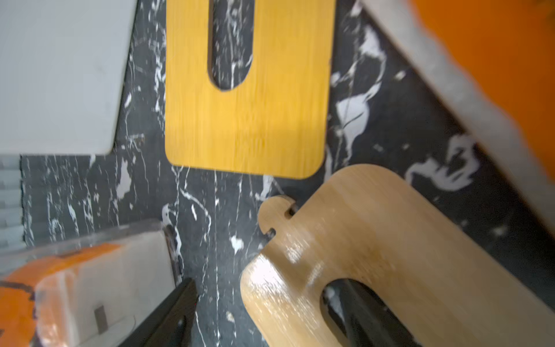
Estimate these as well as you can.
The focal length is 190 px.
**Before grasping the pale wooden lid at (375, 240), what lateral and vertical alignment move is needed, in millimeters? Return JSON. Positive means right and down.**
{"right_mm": 48, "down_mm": -23}

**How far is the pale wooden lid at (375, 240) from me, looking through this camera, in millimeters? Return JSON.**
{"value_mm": 89}

